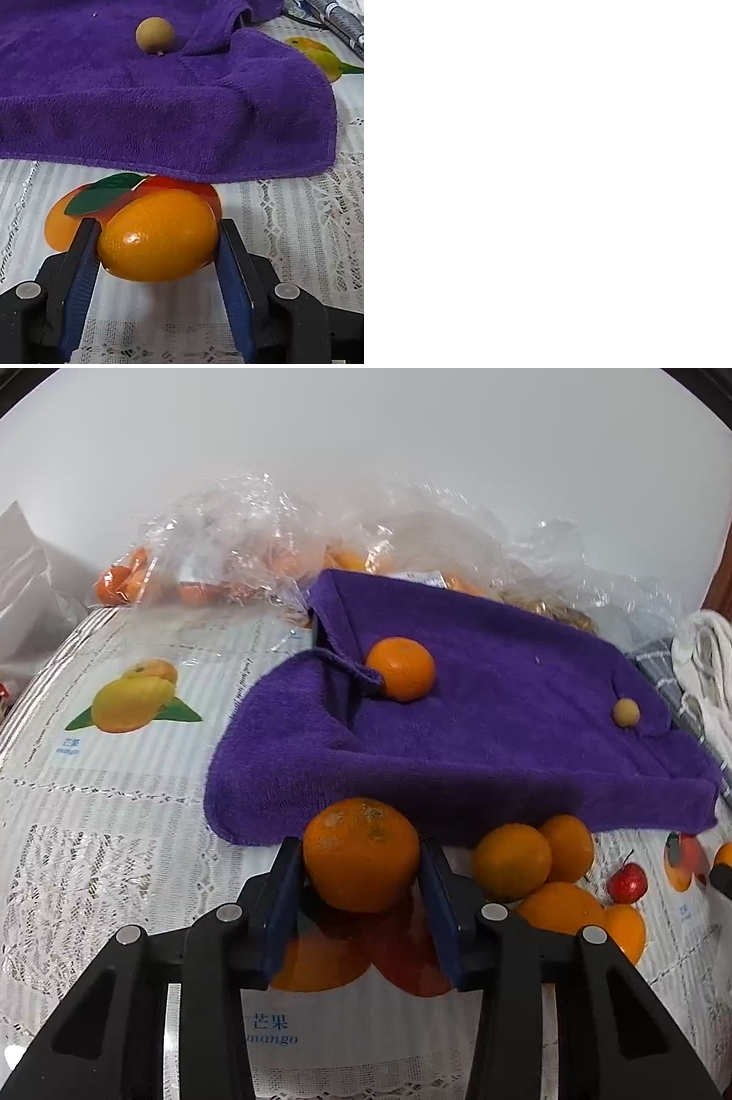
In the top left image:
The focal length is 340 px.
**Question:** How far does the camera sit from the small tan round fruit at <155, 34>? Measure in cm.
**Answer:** Somewhere near 22.4 centimetres.

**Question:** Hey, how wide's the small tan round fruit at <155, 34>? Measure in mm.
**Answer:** It's about 28 millimetres across.

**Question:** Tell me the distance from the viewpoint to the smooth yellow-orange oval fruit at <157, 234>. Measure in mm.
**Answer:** 100 millimetres or so.

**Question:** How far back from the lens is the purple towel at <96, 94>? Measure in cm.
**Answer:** I'd estimate 15.8 centimetres.

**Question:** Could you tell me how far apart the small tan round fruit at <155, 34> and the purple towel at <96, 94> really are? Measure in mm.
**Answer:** Best guess: 89 millimetres.

